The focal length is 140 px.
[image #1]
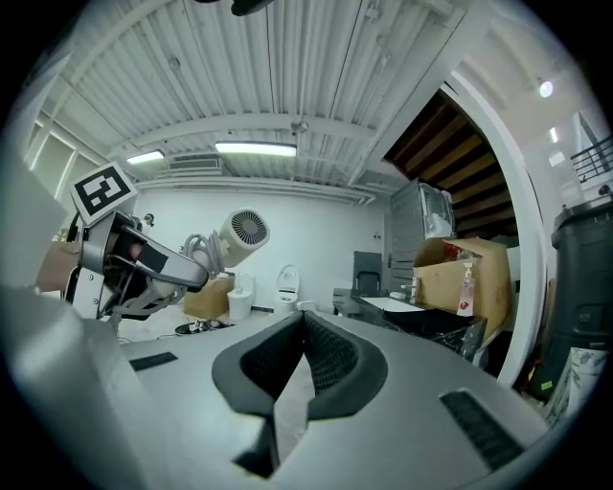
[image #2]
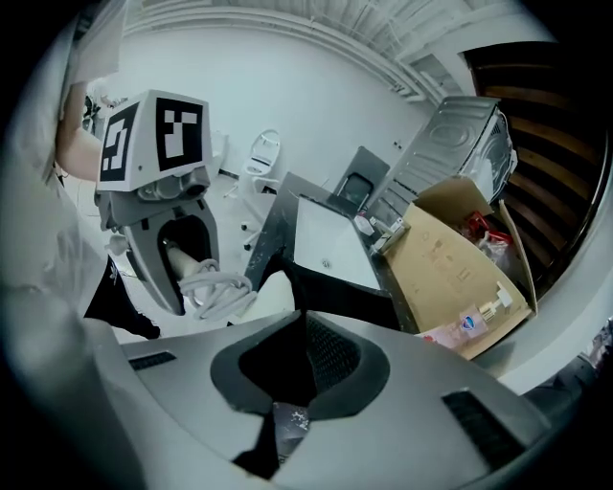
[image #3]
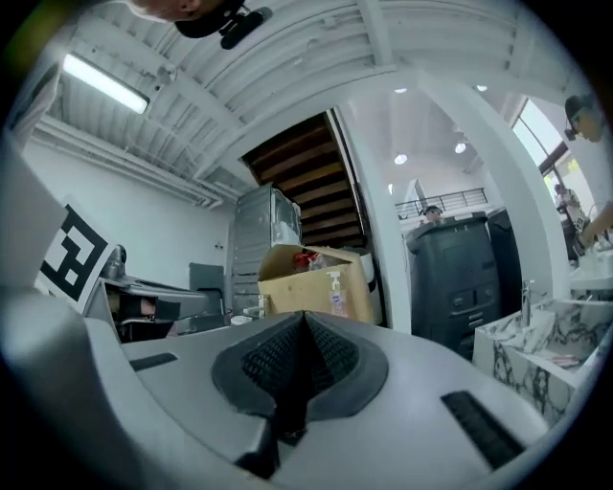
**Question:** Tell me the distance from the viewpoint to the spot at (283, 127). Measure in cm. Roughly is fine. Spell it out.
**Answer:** One hundred thirty-two centimetres.

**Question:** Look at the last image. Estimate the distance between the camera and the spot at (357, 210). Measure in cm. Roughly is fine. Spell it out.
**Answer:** Two hundred six centimetres.

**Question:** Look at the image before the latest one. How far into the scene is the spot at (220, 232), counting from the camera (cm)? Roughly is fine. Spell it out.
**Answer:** One hundred thirty-seven centimetres.

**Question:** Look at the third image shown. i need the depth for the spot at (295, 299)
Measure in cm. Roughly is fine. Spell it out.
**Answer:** Sixty-five centimetres.

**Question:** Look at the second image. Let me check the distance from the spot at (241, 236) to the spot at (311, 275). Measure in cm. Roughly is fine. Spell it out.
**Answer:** One hundred thirty-five centimetres.

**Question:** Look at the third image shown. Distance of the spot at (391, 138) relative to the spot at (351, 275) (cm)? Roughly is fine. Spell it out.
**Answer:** Four hundred ninety-six centimetres.

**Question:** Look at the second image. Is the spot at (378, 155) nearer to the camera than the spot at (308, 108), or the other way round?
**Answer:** The spot at (308, 108).

